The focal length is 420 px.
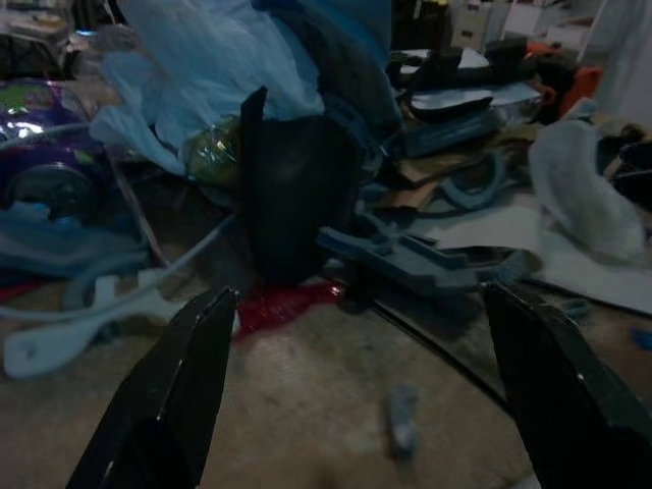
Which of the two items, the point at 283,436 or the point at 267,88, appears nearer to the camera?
the point at 283,436

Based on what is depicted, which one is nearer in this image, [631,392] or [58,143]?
[631,392]

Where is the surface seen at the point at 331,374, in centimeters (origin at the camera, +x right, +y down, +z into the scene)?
(0.0, 6.8, 21.6)

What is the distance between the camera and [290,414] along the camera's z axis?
7.64 inches

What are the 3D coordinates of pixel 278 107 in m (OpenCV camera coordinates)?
(-0.038, -0.097, 0.298)

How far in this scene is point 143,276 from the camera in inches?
9.99

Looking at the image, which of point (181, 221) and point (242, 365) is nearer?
point (242, 365)

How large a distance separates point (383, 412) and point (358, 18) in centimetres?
26.1

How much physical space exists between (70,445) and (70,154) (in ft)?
0.684

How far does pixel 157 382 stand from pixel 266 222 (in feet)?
0.652

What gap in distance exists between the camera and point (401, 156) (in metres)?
0.371

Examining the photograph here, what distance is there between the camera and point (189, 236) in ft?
0.997

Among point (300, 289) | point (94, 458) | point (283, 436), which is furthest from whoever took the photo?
point (300, 289)

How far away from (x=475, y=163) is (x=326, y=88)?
0.469 feet

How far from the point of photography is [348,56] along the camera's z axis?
31.9 centimetres

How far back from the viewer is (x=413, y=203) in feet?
1.097

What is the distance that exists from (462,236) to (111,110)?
26.7 cm

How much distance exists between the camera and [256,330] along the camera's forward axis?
0.233 m

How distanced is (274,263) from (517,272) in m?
0.160

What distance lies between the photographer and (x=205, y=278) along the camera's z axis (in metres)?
0.262

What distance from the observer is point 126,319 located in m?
0.230

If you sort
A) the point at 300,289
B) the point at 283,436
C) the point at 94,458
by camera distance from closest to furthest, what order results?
the point at 94,458 → the point at 283,436 → the point at 300,289

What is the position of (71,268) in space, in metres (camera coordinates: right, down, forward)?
(-0.166, 0.016, 0.265)
